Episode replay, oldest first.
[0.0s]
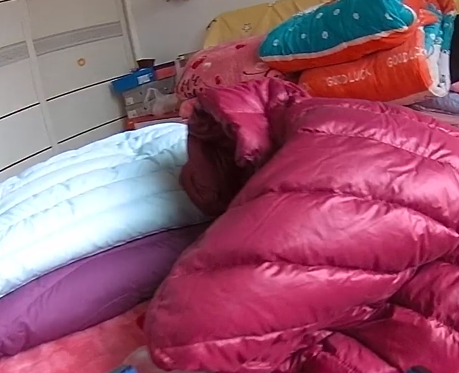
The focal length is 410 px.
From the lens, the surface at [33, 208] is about 46.4 centimeters away.
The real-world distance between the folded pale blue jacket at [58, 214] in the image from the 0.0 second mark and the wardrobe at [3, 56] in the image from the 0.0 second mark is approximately 226.4 centimeters.
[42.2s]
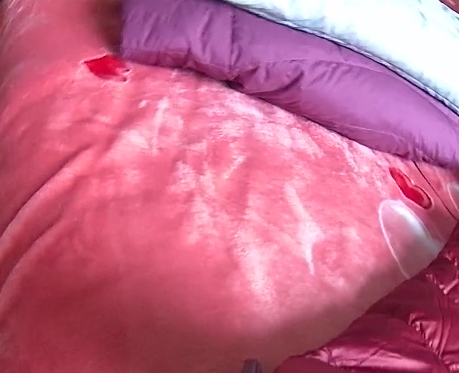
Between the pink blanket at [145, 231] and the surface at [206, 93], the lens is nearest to the pink blanket at [145, 231].
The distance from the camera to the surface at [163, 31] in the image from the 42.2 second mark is 29.7 centimeters.
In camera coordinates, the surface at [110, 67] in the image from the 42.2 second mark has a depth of 30.2 centimeters.
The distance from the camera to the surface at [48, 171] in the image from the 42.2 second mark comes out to 20.6 centimeters.
